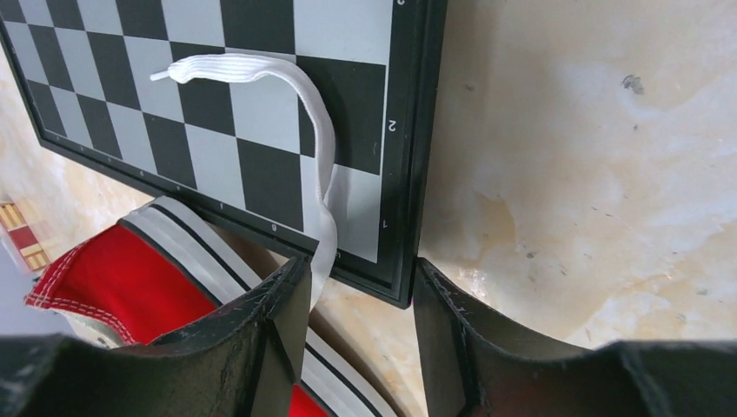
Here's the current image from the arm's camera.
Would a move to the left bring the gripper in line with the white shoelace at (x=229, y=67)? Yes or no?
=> yes
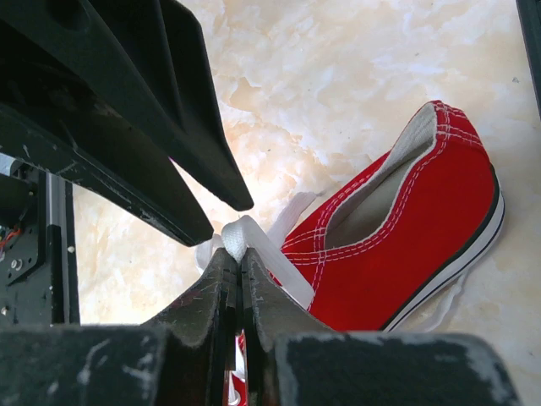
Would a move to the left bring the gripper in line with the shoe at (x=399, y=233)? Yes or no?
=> no
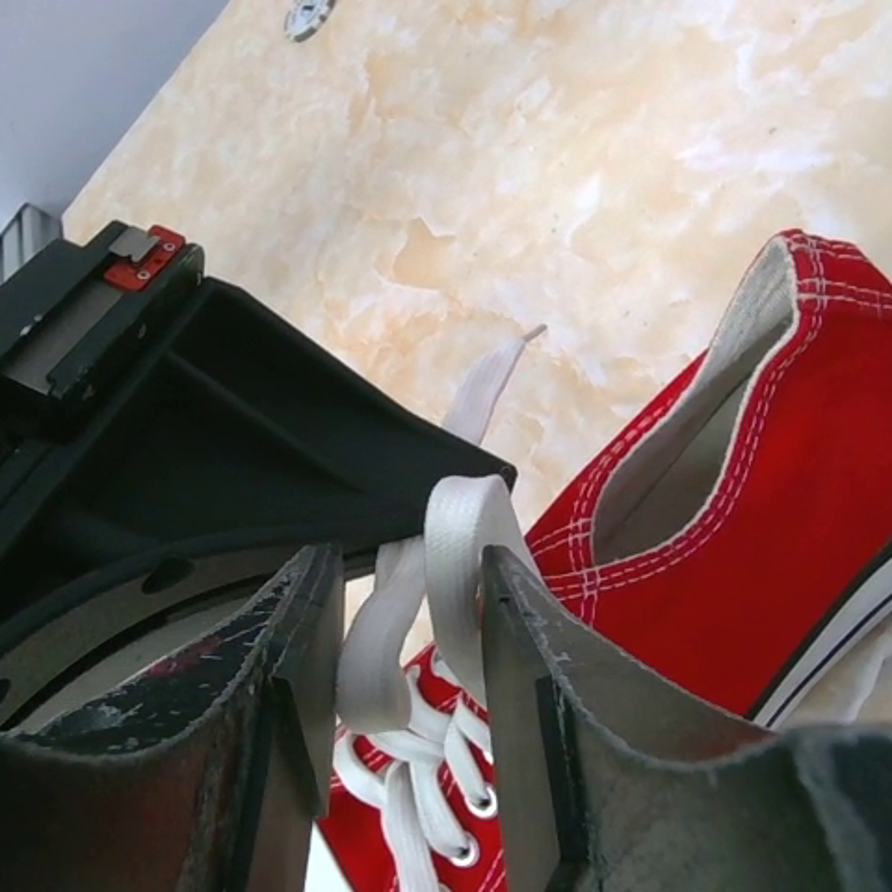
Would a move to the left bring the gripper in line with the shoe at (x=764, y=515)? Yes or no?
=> no
